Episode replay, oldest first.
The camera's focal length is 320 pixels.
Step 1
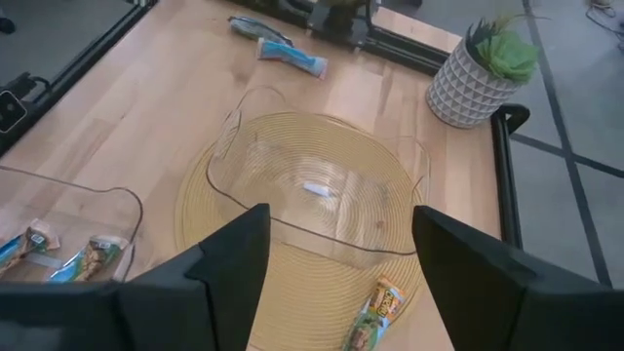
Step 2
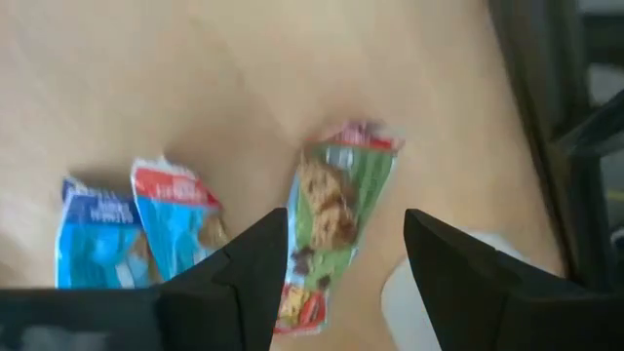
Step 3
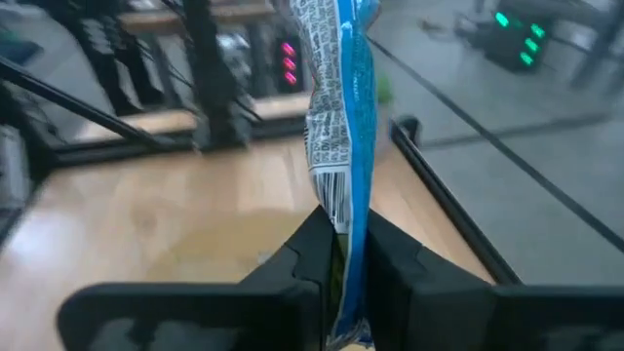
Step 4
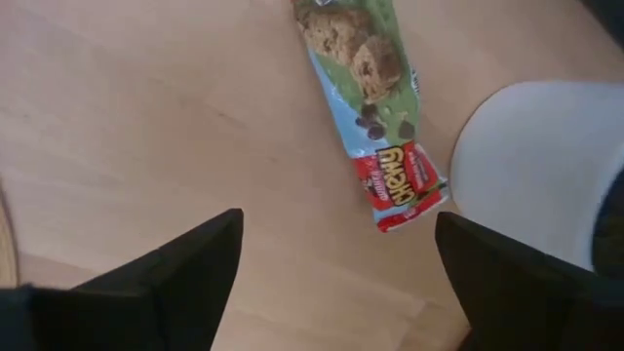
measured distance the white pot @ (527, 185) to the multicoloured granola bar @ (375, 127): 75 millimeters
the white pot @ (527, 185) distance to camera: 142 millimeters
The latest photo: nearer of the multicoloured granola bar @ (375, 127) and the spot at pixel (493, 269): the spot at pixel (493, 269)
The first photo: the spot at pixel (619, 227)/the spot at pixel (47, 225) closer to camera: the spot at pixel (47, 225)
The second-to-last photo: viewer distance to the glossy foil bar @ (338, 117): 91 millimeters
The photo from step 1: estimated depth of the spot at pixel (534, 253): 1553 millimeters
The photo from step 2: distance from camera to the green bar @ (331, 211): 136 millimeters
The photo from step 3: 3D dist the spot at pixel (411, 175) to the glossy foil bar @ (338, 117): 540 millimeters
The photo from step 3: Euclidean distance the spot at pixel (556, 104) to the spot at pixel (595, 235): 1476 millimeters
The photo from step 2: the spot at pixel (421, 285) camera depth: 92 millimeters
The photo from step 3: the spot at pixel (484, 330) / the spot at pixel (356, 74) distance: 72 millimeters
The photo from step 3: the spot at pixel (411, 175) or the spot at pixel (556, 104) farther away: the spot at pixel (556, 104)
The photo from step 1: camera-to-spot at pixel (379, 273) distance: 428 millimeters
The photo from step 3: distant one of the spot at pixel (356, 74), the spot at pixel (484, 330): the spot at pixel (356, 74)
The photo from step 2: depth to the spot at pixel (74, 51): 109 millimeters
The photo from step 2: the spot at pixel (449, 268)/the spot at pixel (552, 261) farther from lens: the spot at pixel (552, 261)
